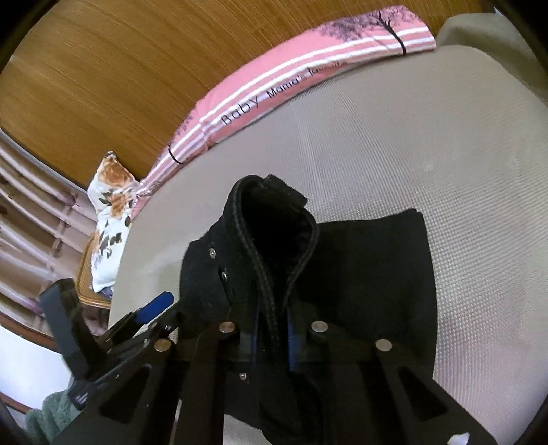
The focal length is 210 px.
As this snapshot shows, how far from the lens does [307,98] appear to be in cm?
32.9

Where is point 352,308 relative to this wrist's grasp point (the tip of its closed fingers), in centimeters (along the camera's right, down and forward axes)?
(6.0, 2.2, 1.7)

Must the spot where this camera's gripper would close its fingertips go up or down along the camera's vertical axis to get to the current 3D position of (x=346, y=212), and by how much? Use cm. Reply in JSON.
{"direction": "up", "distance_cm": 5.7}

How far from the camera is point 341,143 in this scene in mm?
239

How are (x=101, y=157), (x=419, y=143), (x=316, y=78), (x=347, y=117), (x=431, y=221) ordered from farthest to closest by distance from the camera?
(x=101, y=157)
(x=316, y=78)
(x=347, y=117)
(x=419, y=143)
(x=431, y=221)

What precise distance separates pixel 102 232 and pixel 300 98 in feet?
3.315

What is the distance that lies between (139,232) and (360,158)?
656 mm

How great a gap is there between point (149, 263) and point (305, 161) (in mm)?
416

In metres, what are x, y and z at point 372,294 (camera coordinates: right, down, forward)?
(0.075, 0.047, 0.142)

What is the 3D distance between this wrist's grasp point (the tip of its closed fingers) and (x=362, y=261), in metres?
0.076

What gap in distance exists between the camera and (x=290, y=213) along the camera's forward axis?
132 millimetres

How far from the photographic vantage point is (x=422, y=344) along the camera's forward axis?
0.104m

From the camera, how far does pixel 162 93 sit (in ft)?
1.571

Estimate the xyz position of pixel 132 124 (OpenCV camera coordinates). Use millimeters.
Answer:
(-505, -388, 564)

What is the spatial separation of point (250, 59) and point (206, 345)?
601 millimetres

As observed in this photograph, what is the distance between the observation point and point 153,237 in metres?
0.480

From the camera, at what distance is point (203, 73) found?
17.37 inches

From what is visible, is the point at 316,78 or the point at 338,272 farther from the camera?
the point at 316,78

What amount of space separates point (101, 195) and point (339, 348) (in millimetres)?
1119

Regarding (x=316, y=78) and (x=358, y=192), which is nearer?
(x=358, y=192)

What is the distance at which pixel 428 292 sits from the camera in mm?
119

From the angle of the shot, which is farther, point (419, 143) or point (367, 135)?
point (367, 135)

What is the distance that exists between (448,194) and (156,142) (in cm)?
84.3

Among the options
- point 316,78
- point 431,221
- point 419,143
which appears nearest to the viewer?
point 431,221

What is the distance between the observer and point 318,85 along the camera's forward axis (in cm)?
33.0

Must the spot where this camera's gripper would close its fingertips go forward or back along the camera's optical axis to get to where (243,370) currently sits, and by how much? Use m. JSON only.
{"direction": "back", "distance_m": 0.067}

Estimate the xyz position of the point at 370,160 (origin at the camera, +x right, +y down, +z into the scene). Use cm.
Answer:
(10.7, -7.9, 20.4)
